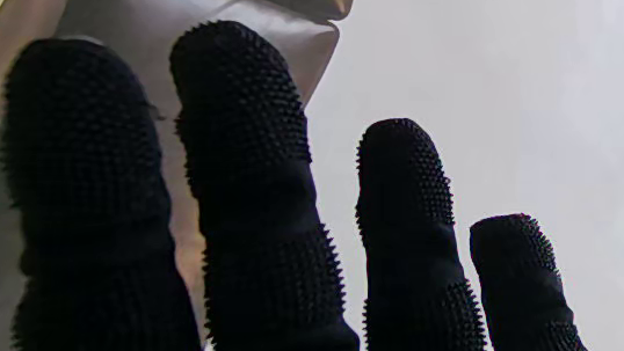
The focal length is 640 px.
<question>Estimate the camera's range to the point at 516,45. (in mm) Tell me briefly.</question>
<answer>525 millimeters, roughly.</answer>
<question>At what distance from the camera does the point at 5,234 appear (mm)? Tell me briefly.</question>
<answer>498 millimeters or so.</answer>
<question>need distance the point at 358,7 to the point at 516,45
(in mm) Tell me briefly.</question>
<answer>approx 140 millimeters</answer>
<question>How much farther from the viewer is the point at 358,7 than the point at 509,289 (mm)? Answer in a sentence.</question>
<answer>The point at 358,7 is farther by 410 millimeters.</answer>
<question>So how far is the point at 332,152 from the point at 5,234 (mm)? Tell me briefly.</question>
<answer>Somewhere around 241 millimeters.</answer>
<question>Less than 900 millimeters from the camera: is that where the point at 580,154 is?</question>
<answer>yes</answer>
<question>Work out how far the point at 364,73 is from the camera's viewpoint. (in mm) Tell me briefly.</question>
<answer>521 millimeters from the camera.</answer>
